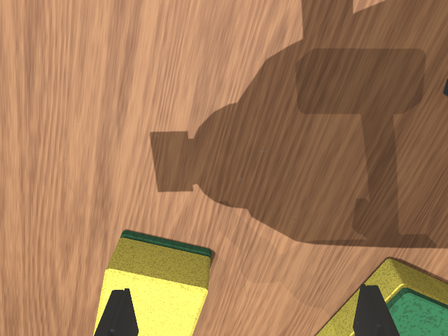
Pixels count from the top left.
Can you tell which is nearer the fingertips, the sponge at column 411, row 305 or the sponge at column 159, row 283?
The sponge at column 159, row 283.
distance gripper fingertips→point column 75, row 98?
133mm.
